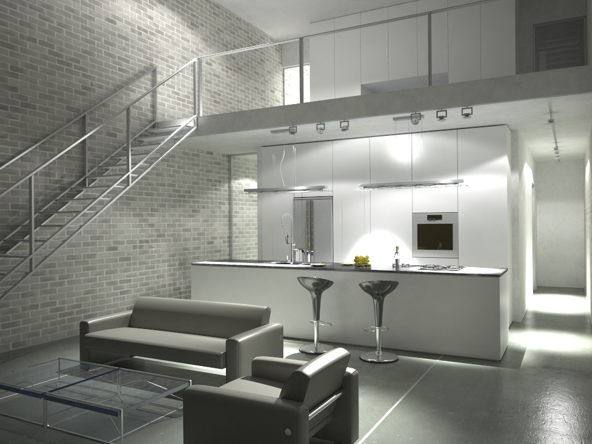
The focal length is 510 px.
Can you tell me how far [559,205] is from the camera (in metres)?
12.2

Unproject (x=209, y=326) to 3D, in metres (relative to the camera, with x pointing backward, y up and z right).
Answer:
(-5.48, -1.12, -0.92)

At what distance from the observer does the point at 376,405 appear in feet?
14.5

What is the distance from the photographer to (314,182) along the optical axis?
8.94 metres

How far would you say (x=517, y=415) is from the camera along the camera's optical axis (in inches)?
163

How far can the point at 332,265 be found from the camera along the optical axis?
722 cm

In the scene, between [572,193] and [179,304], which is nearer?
[179,304]

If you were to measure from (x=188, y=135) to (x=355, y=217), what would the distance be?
119 inches

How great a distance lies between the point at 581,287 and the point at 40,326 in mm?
11344

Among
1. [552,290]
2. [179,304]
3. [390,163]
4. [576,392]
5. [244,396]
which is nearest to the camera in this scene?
[244,396]

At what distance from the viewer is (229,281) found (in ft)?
24.5

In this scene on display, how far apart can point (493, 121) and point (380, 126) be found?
1591 mm

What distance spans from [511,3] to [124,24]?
685cm

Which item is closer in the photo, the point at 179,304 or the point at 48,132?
the point at 179,304

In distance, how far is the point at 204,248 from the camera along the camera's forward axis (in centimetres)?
985

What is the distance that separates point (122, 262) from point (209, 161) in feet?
9.42

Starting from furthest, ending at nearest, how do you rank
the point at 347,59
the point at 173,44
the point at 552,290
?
the point at 552,290
the point at 347,59
the point at 173,44

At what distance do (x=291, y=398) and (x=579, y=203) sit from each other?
37.1 feet

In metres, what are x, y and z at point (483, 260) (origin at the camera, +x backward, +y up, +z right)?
(-7.63, -0.57, 2.78)

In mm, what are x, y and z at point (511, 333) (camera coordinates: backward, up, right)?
(-7214, -1566, 3030)

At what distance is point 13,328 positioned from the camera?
6.46m

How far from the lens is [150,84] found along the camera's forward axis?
8.61 m
